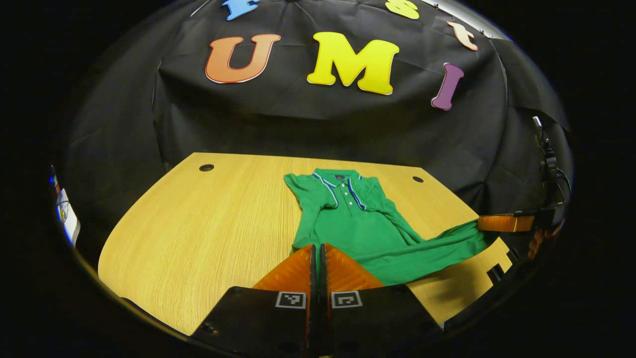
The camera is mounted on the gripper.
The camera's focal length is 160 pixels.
Question: Say the depth of the spot at (202, 199).
(A) 4 inches
(B) 13 inches
(C) 2 inches
(D) 7 inches
Answer: (B)

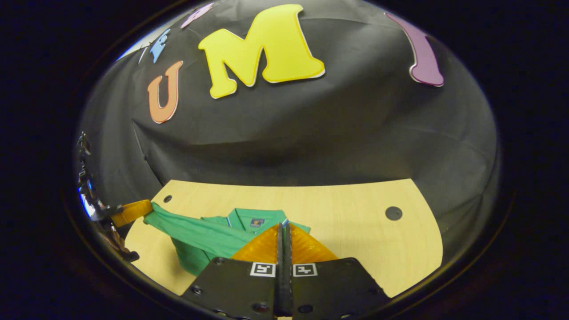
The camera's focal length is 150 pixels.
Question: Say the depth of the spot at (255, 71).
(A) 11 inches
(B) 20 inches
(C) 39 inches
(D) 74 inches
Answer: (A)

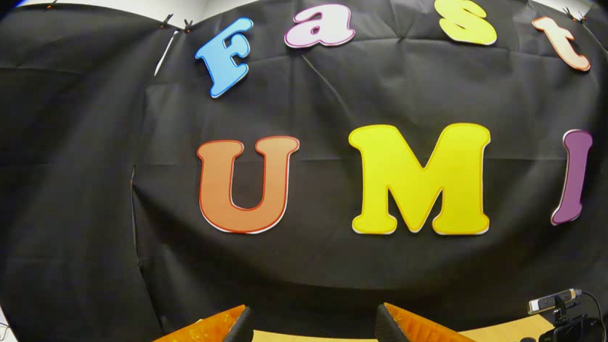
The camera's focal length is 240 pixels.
Question: Say the depth of the spot at (348, 306).
(A) 18 inches
(B) 34 inches
Answer: (A)

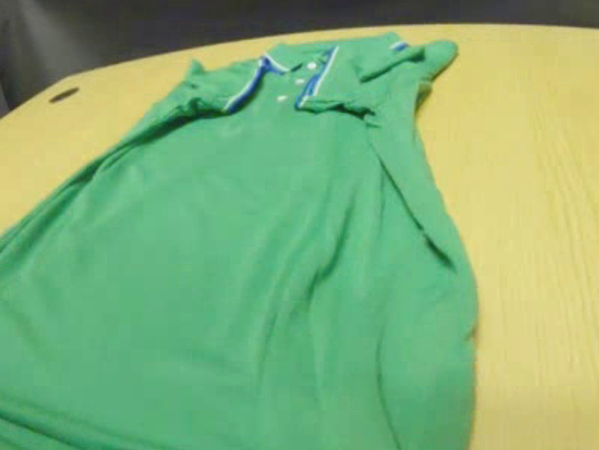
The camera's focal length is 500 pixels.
Question: Say the depth of the spot at (544, 298).
(A) 4 inches
(B) 7 inches
Answer: (B)

